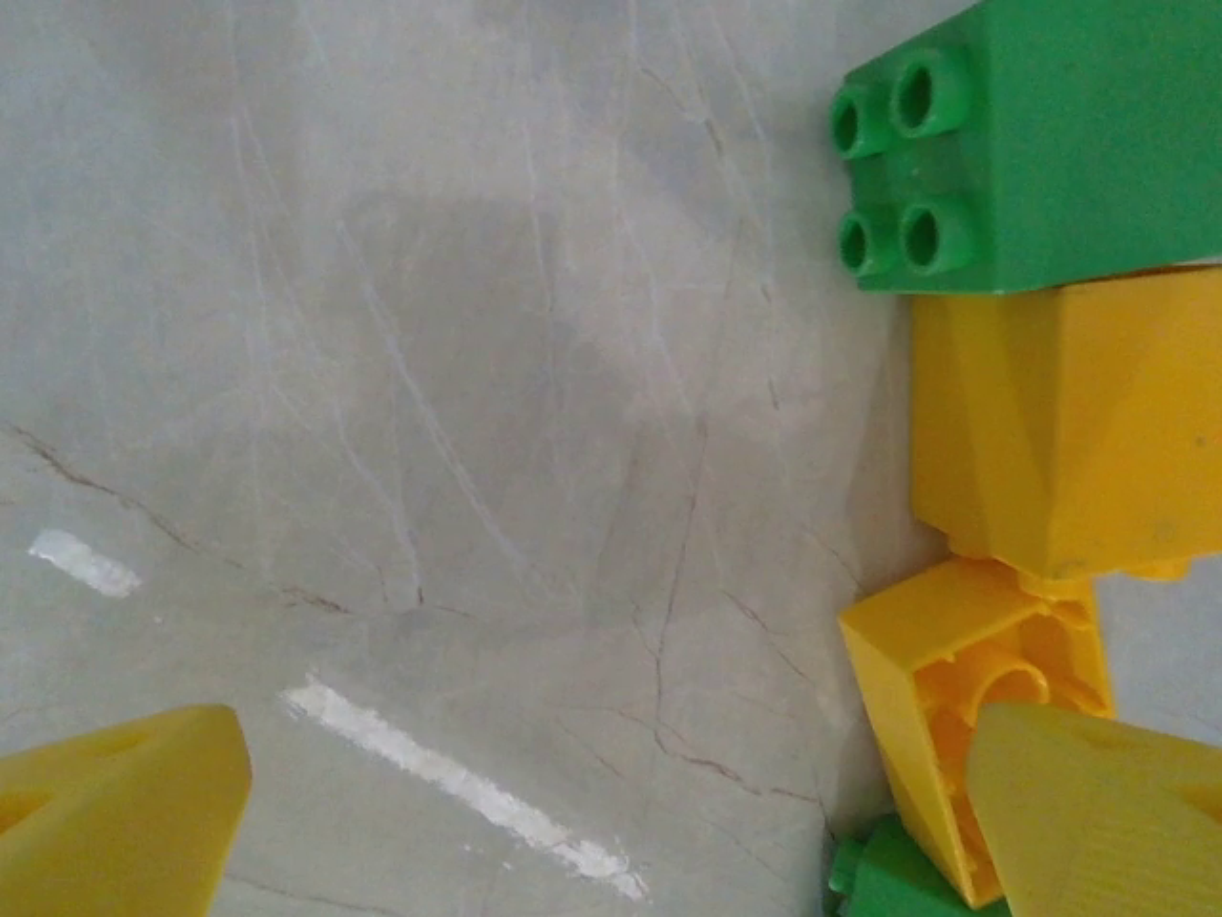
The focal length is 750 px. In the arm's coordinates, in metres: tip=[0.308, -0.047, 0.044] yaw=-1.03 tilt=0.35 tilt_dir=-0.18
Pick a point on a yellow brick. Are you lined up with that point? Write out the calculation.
Yellow brick: at (1066, 405)
Going straight down, the gripper lands at: (564, 649)
Gap right in the picture ~ 0.056 m
Gap up in the picture ~ 0.041 m
Picture right, in the arm's axes = (cos(yaw), sin(yaw)) = (cos(-1.03), sin(-1.03)) = (0.515, -0.857)
Picture up, in the arm's axes = (-sin(yaw), cos(yaw)) = (0.857, 0.515)
Move = gap right * picture right + gap up * picture up = 0.056 * (0.515, -0.857) + 0.041 * (0.857, 0.515) = (0.064, -0.027) m
Goal = tip + move = (0.308, -0.047) + (0.064, -0.027) = (0.372, -0.074) m
Length of the move = sqrt(0.064**2 + (-0.027)**2) = 0.069 m
Lined up (within 0.02 m)? 0.069 >= 0.02, so no
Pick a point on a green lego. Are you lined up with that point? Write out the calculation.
Green lego: at (1033, 144)
Going straight down, the gripper lands at: (564, 649)
Gap right in the picture ~ 0.047 m
Gap up in the picture ~ 0.071 m
Picture right, in the arm's axes = (cos(yaw), sin(yaw)) = (cos(-1.03), sin(-1.03)) = (0.515, -0.857)
Picture up, in the arm's axes = (-sin(yaw), cos(yaw)) = (0.857, 0.515)
Move = gap right * picture right + gap up * picture up = 0.047 * (0.515, -0.857) + 0.071 * (0.857, 0.515) = (0.085, -0.004) m
Goal = tip + move = (0.308, -0.047) + (0.085, -0.004) = (0.393, -0.051) m
Length of the move = sqrt(0.085**2 + (-0.004)**2) = 0.085 m
Lined up (within 0.02 m)? 0.085 >= 0.02, so no
